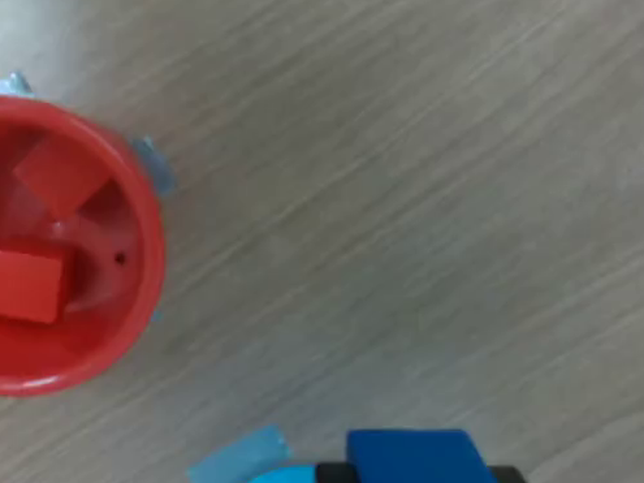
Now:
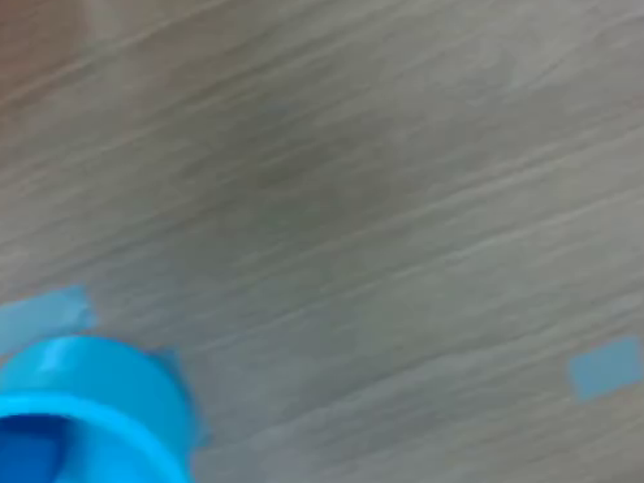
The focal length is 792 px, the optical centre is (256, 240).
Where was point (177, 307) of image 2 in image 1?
[358, 428]
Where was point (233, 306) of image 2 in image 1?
[407, 418]
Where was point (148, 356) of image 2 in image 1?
hidden
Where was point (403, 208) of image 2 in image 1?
[543, 307]
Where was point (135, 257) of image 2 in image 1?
[315, 392]
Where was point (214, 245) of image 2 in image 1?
[380, 370]
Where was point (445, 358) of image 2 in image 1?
[606, 428]
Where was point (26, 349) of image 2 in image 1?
out of view
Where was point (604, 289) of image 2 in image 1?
out of view
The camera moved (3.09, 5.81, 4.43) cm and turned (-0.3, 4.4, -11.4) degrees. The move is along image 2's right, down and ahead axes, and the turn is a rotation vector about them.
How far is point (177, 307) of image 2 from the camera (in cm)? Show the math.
Same point in image 1: (358, 428)
Lens distortion: small
Corrected for the turn = (358, 428) rotated by (0.3, -4.4, 11.4) degrees = (259, 433)
Shift in y = 433 - 307 = 126 px
Pixels from centre = 433 - 240 = 193 px
Depth = (focal length * move down - pixels from centre * move ahead) / shift = (792 * 5.81 - 193 * 4.43) / 126 = (4601.52 - 854.99) / 126 = 3746.53 / 126 = 29.7 cm
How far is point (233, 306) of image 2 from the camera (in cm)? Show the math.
Same point in image 1: (407, 418)
Lens distortion: small
Corrected for the turn = (407, 418) rotated by (0.3, -4.4, 11.4) degrees = (308, 432)
Shift in y = 432 - 306 = 126 px
Pixels from centre = 432 - 240 = 192 px
Depth = (focal length * move down - pixels from centre * move ahead) / shift = (792 * 5.81 - 192 * 4.43) / 126 = (4601.52 - 850.56) / 126 = 3750.96 / 126 = 29.8 cm
